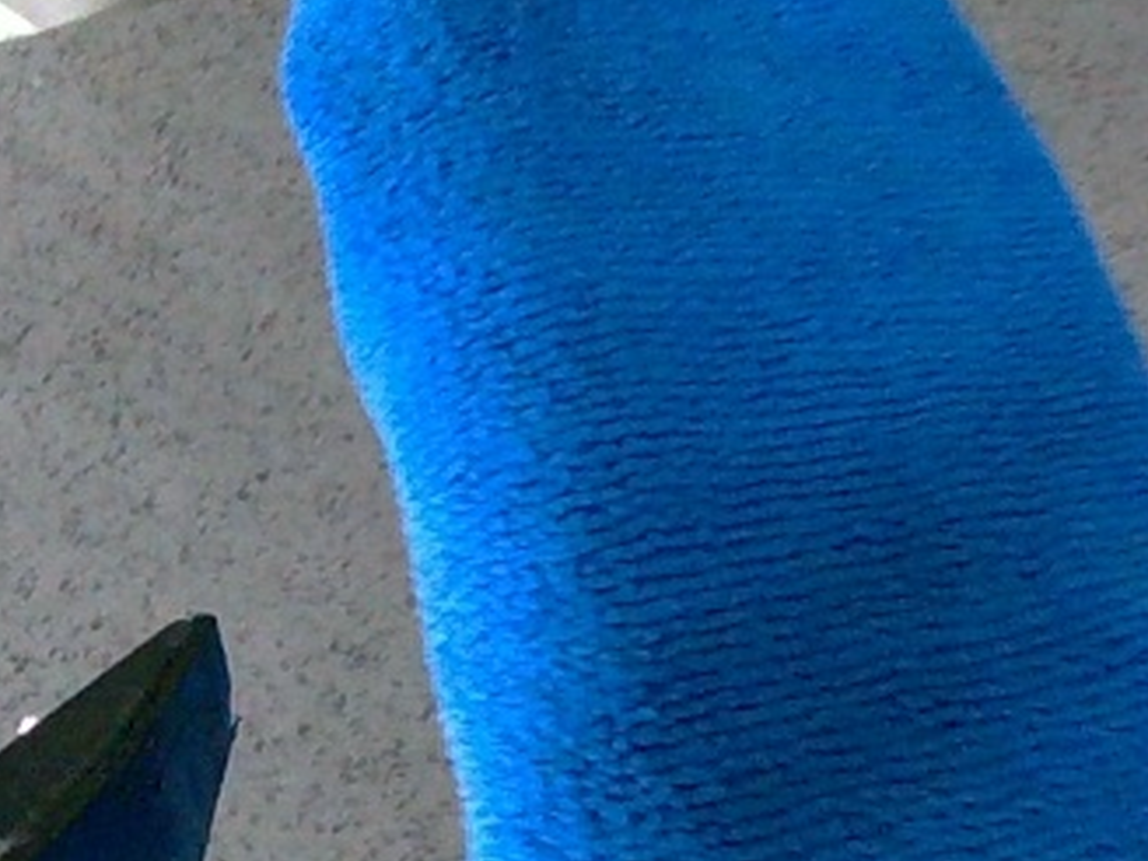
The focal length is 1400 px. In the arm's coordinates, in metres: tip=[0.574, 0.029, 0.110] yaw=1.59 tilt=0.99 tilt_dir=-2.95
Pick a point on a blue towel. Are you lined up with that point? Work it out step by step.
Blue towel: pixel (908, 855)
Spot straight below the gripper: (823, 768)
Offset right in the picture ~ 0.007 m
Offset up in the picture ~ -0.008 m
Picture right, in the arm's axes = (cos(yaw), sin(yaw)) = (cos(1.59), sin(1.59)) = (-0.019, 1.000)
Picture up, in the arm's axes = (-sin(yaw), cos(yaw)) = (-1.000, -0.019)
Move = offset right * picture right + offset up * picture up = 0.007 * (-0.019, 1.000) + (-0.008) * (-1.000, -0.019) = (0.008, 0.007) m
Goal = tip + move = (0.574, 0.029) + (0.008, 0.007) = (0.582, 0.036) m
Distance to move = sqrt(0.008**2 + 0.007**2) = 0.011 m
Lined up (within 0.02 m)? 0.011 < 0.02, so yes
